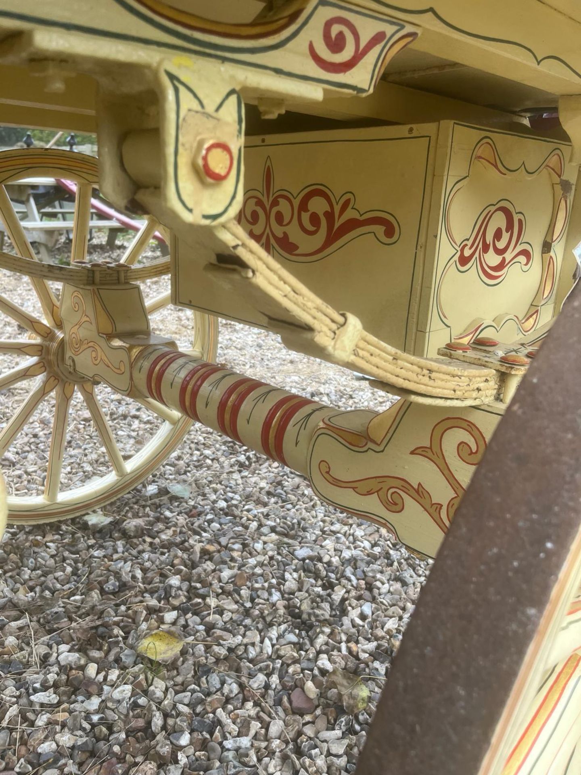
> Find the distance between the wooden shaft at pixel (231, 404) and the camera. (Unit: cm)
182.6cm
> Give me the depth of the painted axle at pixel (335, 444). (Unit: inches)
65.6in
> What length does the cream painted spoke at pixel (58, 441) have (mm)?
382mm
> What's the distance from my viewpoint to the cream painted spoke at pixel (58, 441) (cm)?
266.8cm
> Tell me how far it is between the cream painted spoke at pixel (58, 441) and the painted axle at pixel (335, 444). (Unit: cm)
130.1cm
